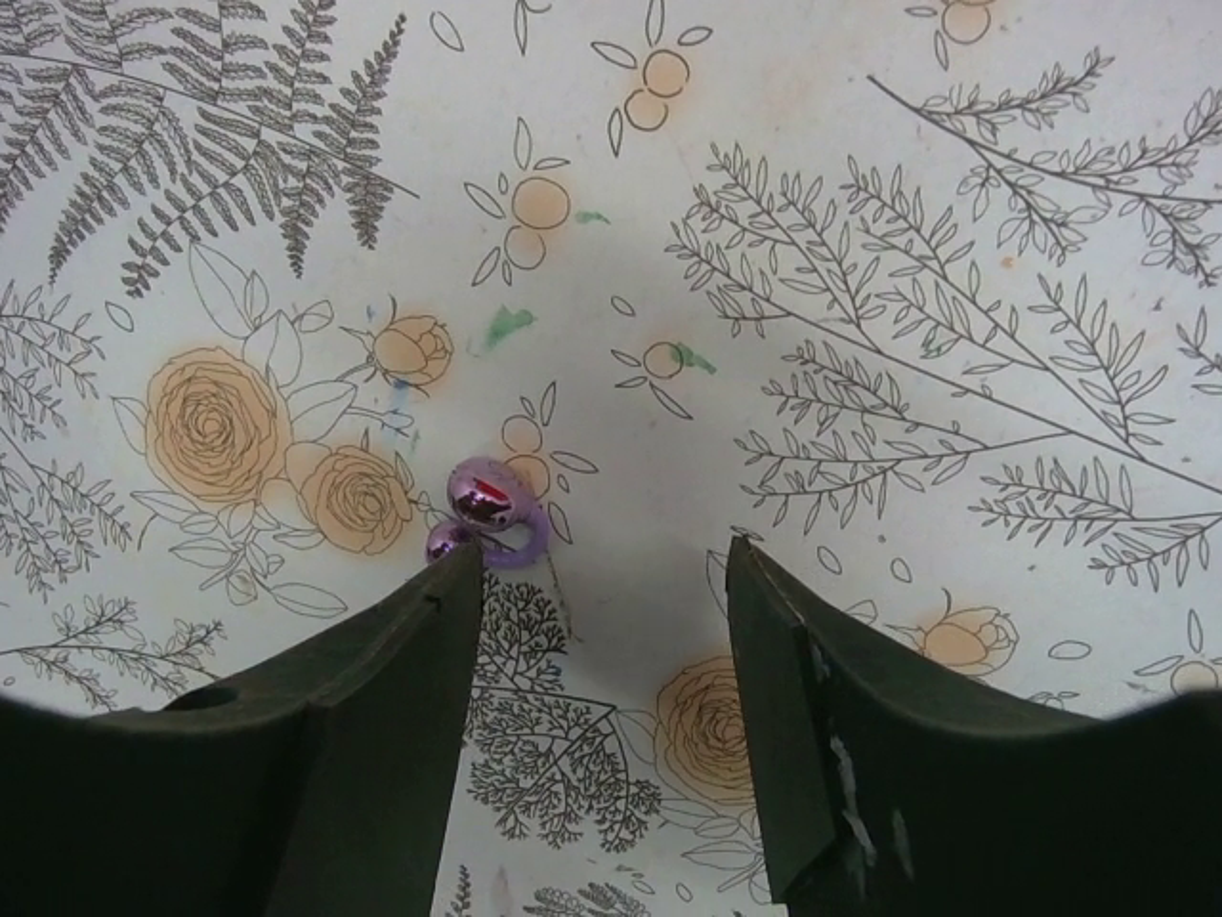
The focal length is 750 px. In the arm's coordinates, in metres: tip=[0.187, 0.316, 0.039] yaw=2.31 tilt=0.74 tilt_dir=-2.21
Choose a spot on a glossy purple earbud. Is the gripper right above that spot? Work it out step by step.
Glossy purple earbud: at (493, 501)
Going straight down, the gripper lands at: (624, 535)
Gap right in the picture: about -0.027 m
Gap up in the picture: about 0.009 m
Picture right, in the arm's axes = (cos(yaw), sin(yaw)) = (cos(2.31), sin(2.31)) = (-0.674, 0.739)
Picture up, in the arm's axes = (-sin(yaw), cos(yaw)) = (-0.739, -0.674)
Move = gap right * picture right + gap up * picture up = -0.027 * (-0.674, 0.739) + 0.009 * (-0.739, -0.674) = (0.012, -0.026) m
Goal = tip + move = (0.187, 0.316) + (0.012, -0.026) = (0.199, 0.290) m
Length of the move = sqrt(0.012^2 + (-0.026)^2) = 0.029 m
Lined up (within 0.02 m)? 0.029 >= 0.02, so no
